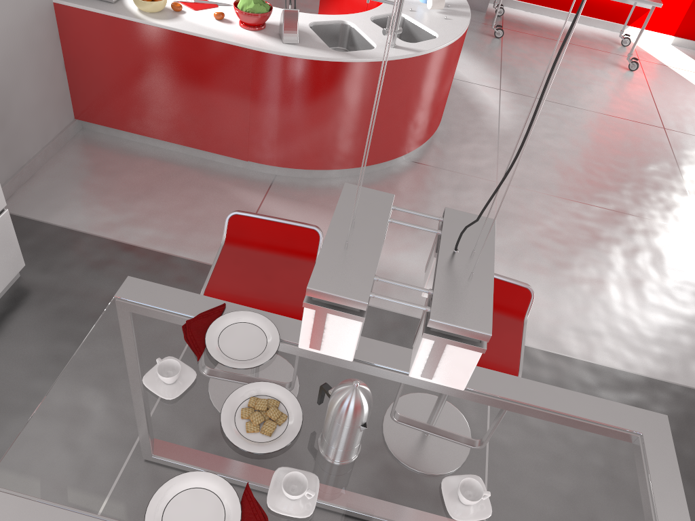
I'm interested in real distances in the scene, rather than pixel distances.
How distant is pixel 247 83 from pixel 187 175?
2.44ft

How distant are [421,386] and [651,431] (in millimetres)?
684

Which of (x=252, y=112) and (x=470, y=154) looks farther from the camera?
(x=470, y=154)

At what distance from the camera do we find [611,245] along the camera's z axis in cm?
403

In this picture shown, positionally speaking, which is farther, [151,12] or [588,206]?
[588,206]

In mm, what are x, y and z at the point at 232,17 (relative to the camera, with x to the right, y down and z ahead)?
(-696, -1468, 3642)

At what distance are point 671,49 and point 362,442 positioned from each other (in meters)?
7.04

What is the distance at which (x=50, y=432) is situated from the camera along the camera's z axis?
1.48m

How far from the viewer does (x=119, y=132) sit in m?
4.06

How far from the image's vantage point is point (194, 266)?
333 centimetres

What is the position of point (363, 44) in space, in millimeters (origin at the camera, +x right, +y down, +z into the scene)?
(101, -1362, 3793)

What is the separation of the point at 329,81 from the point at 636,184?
8.57 ft

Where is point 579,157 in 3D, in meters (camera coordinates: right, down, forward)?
(1.85, -0.82, 4.80)

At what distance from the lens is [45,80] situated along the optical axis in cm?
360

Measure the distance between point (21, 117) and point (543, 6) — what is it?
5853 millimetres

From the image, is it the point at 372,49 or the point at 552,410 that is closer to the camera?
the point at 552,410

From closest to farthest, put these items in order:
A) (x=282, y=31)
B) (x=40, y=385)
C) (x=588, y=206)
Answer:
(x=40, y=385) → (x=282, y=31) → (x=588, y=206)

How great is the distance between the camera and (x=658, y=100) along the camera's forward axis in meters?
5.80

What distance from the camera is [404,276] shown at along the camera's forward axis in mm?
3518

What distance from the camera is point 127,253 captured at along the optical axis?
3323 mm

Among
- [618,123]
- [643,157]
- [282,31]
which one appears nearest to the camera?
[282,31]

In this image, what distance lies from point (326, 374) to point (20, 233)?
2402 millimetres

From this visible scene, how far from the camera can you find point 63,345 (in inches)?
112
